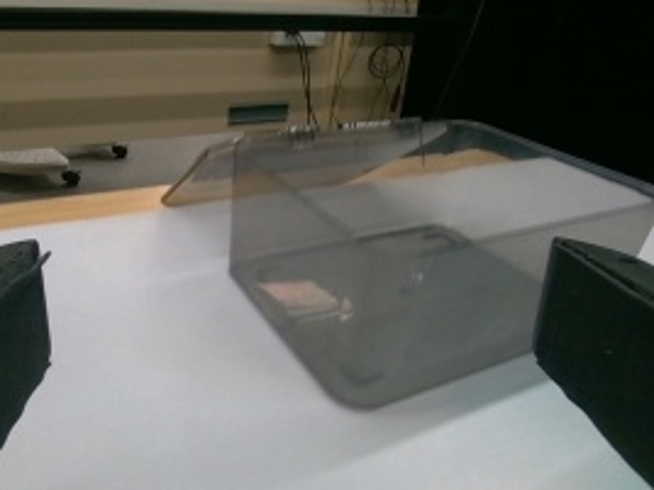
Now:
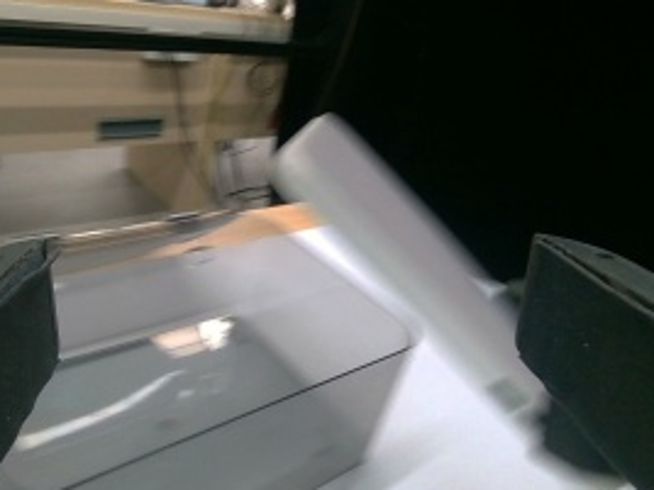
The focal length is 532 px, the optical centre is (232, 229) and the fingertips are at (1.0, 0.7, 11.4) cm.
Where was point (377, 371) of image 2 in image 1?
[627, 221]
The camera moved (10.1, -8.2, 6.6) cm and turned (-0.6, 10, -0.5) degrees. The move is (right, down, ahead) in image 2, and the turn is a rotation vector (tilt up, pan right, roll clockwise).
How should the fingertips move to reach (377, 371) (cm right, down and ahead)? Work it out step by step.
Match in image 1: (627, 221)
Lens distortion: small
Corrected for the turn = (627, 221) rotated by (0.6, -10, 0.5) degrees = (498, 219)
Disparity in y = 219 - 371 = -152 px
Pixels from centre = 219 - 229 = -10 px
Depth = (focal length * move down - pixels from centre * move ahead) / disparity = (532 * (-8.2) - (-10) * 6.6) / (-152) = (-4362.4 - (-66)) / (-152) = -4296.4 / (-152) = 28.3 cm
Right of the camera = (x - centre x) * depth / focal length = (377 - 232) * 28.3 / 532 = 7.7 cm
Down from the camera = (y - centre y) * depth / focal length = (371 - 229) * 28.3 / 532 = 7.6 cm
Offset = (right, down, depth) - fingertips = (7.7, 7.6, 28.3) - (1.0, 0.7, 11.4) = (6.7, 6.9, 16.9) cm
Would closing now pinch that exact spot? no
